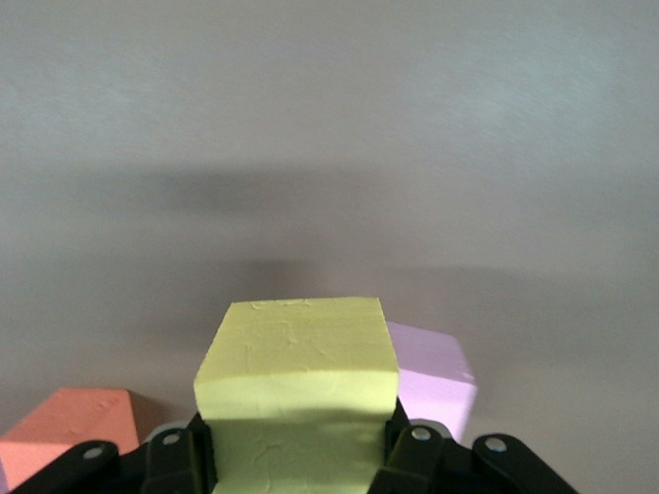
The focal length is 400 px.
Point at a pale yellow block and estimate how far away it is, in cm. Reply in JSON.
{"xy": [296, 383], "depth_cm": 11.3}
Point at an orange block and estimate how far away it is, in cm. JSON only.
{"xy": [76, 416], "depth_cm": 28.5}
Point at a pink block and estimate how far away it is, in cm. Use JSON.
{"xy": [438, 388], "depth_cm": 22.5}
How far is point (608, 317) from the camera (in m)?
0.268
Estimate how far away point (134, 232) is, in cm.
28.6
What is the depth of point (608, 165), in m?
0.244
